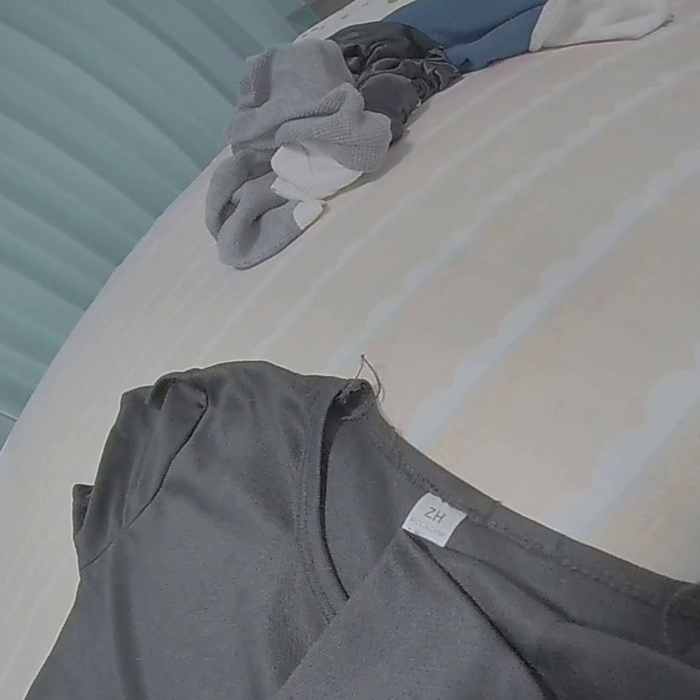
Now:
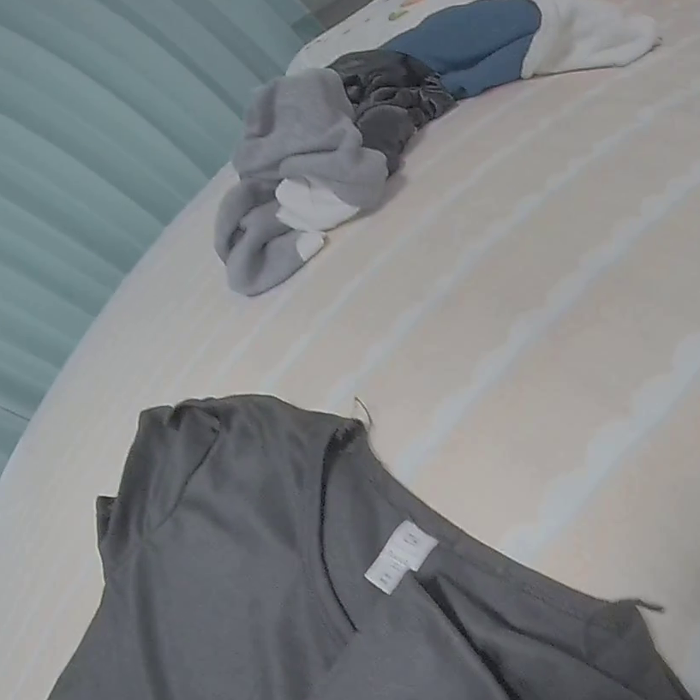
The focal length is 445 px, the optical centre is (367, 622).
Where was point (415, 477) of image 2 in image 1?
[434, 443]
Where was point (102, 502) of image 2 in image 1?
[79, 491]
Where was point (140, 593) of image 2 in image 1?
[117, 588]
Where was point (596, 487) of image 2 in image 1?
[661, 446]
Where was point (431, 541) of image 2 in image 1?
[458, 515]
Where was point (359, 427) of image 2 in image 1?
[366, 389]
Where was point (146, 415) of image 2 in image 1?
[127, 396]
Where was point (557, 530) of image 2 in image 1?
[617, 498]
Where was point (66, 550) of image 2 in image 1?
[46, 546]
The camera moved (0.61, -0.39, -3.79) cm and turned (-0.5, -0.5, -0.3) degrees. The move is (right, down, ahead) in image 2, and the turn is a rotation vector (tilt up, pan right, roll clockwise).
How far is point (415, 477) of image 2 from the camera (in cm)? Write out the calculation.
In image 1: (434, 443)
Lens distortion: too large to triangulate
Depth ≈ 20.7 cm
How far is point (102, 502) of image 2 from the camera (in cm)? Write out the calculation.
In image 1: (79, 491)
Lens distortion: too large to triangulate
Depth ≈ 36.9 cm
